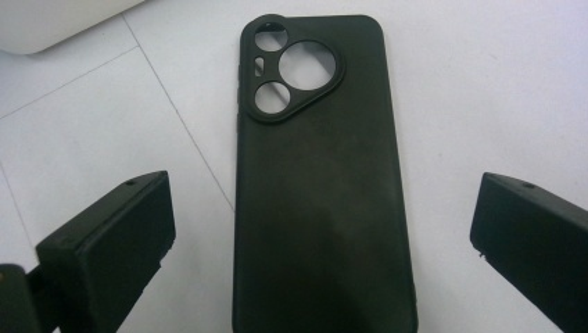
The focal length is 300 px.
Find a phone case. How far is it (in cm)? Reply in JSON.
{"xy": [319, 193], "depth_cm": 13.9}
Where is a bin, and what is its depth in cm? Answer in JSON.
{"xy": [47, 21], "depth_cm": 15.7}
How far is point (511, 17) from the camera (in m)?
0.17
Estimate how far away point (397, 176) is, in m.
0.14
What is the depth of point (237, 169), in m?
0.14
